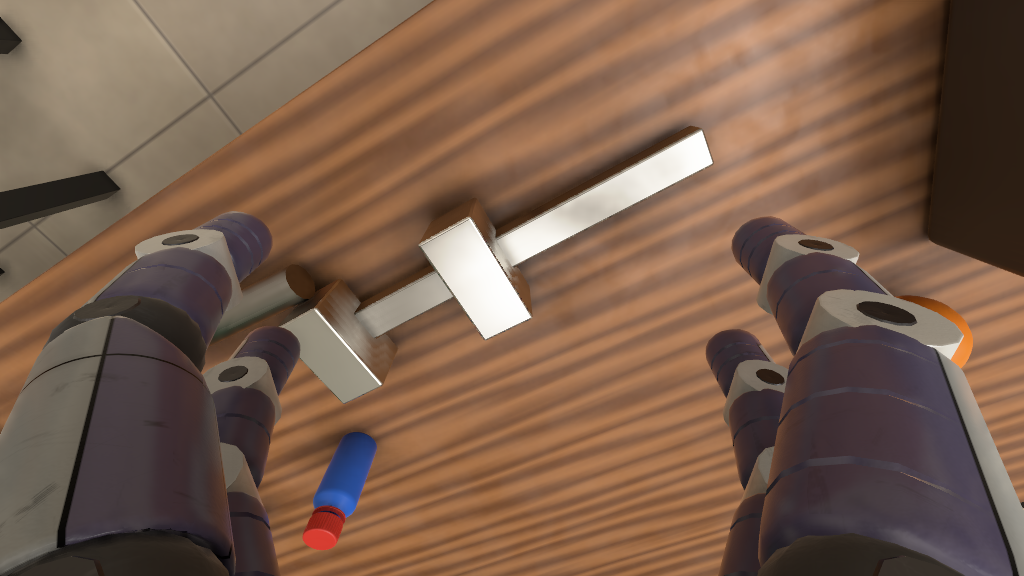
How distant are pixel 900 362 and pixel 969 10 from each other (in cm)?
25.9

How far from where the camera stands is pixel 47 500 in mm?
53

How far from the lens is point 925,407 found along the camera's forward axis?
2.81 inches

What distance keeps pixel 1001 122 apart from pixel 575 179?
8.63 inches

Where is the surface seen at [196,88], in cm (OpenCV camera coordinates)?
(-67.5, -42.7, 88.8)

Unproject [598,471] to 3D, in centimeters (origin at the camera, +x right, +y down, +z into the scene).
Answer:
(8.0, 16.9, 38.3)

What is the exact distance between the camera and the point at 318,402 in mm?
345

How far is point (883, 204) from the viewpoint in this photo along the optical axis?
10.80 inches

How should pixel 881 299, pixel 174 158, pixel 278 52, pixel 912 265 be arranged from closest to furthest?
pixel 881 299 < pixel 912 265 < pixel 278 52 < pixel 174 158

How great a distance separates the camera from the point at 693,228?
281 millimetres

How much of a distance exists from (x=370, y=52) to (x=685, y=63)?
0.18 m

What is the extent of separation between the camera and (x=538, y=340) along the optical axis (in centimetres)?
32.0

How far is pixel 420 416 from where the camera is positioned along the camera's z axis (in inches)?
13.89

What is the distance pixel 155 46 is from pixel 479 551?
1123 millimetres

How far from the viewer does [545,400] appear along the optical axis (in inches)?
13.62

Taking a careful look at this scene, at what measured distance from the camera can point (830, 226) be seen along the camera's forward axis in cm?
28.1

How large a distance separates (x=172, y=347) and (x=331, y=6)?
97.3cm

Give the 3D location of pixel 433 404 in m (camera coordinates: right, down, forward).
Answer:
(-0.066, 0.097, 0.347)

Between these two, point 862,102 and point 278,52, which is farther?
point 278,52

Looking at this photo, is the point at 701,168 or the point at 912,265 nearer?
the point at 701,168

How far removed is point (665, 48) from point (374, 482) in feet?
1.35

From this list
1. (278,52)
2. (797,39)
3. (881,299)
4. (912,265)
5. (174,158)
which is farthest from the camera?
(174,158)

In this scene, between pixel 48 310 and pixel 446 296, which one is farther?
pixel 48 310
